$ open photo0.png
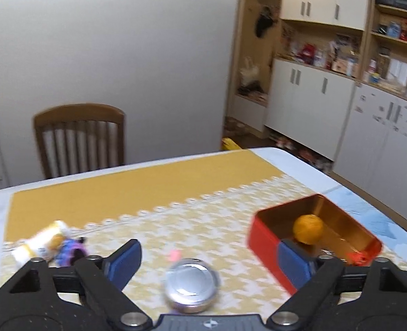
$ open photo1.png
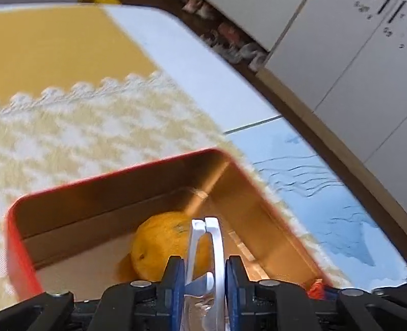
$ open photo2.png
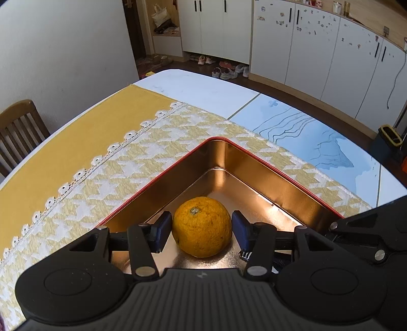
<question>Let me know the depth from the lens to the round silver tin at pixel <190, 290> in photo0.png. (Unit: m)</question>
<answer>0.30</answer>
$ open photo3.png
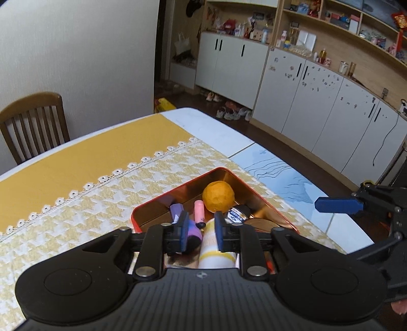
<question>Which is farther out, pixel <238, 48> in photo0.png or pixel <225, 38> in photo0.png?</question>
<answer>pixel <238, 48> in photo0.png</answer>
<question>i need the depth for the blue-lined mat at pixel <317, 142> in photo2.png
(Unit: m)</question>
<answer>0.28</answer>
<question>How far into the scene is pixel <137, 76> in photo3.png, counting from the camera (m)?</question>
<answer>1.12</answer>
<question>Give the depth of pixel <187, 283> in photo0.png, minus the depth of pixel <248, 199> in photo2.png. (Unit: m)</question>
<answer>0.10</answer>
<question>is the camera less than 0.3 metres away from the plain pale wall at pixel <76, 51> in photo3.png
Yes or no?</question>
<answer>no</answer>
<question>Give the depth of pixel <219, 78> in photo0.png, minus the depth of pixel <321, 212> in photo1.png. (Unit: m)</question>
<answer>1.03</answer>
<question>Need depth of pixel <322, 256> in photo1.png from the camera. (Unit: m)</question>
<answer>0.37</answer>
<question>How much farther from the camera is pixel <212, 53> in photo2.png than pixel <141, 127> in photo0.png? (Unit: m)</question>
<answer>0.64</answer>
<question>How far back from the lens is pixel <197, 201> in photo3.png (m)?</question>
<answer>0.32</answer>
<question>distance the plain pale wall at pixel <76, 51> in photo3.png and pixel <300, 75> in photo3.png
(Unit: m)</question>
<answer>1.86</answer>
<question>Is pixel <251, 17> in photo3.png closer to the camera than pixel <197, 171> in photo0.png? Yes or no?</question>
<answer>no</answer>
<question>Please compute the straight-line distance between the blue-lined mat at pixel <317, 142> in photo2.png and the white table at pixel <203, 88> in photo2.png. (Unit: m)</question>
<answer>0.25</answer>
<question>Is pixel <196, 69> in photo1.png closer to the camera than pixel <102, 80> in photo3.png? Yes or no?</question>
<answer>yes</answer>
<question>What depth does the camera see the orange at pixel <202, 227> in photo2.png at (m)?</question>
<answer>0.14</answer>
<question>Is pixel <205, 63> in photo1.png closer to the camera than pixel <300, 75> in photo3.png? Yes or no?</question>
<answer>yes</answer>
